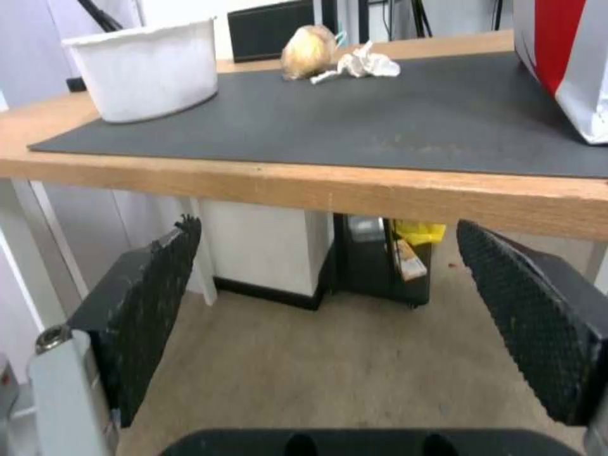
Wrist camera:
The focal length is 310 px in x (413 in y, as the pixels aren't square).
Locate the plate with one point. I can't spot any plate.
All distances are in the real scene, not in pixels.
distance from pixel (107, 110) to pixel (207, 400)? Tell me briefly. About 89.5 centimetres.
Compute the norm of the vector from pixel (317, 256) to pixel (579, 126). Tell me briefly. Best guess: 119.0 centimetres.
Give the pixel coordinates of the bowl. (149, 66)
